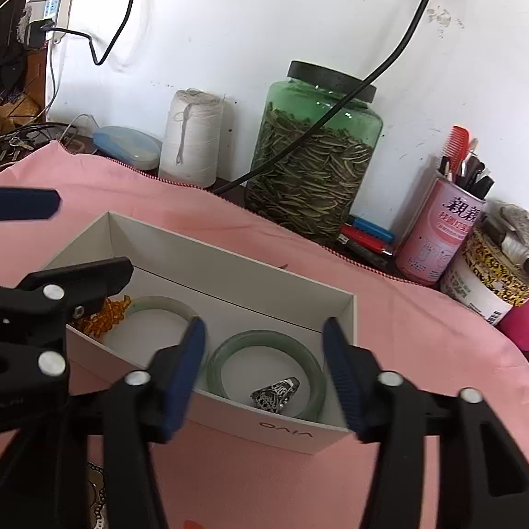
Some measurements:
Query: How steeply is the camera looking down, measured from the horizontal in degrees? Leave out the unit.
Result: 40
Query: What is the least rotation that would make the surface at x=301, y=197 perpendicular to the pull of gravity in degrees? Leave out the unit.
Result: 88
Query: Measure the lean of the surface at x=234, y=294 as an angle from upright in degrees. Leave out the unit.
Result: 4
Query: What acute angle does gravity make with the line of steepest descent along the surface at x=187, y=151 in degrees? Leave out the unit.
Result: 8
